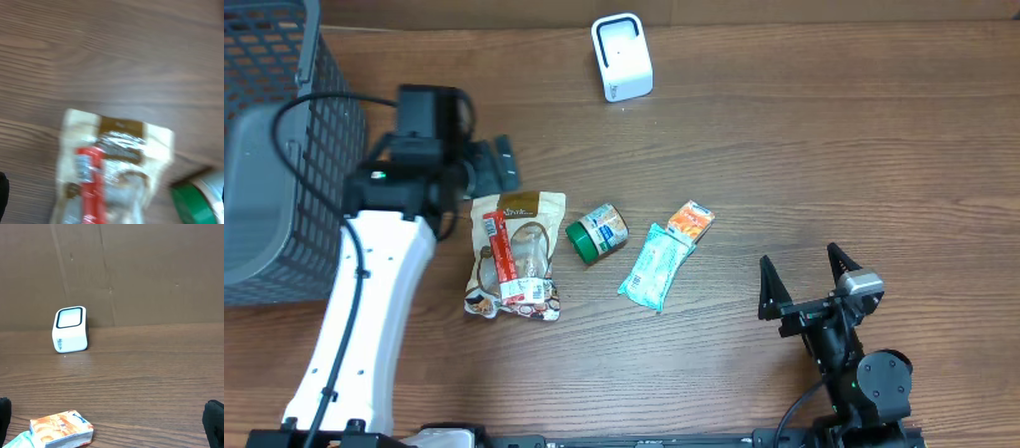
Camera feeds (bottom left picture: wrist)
In the pointing direction, the distance still to close between the jaws and the scanner near [70, 328] is 41.0 cm.
Relative to the jaws, the side-to-side position of the scanner near [70, 328] is 9.9 cm left.
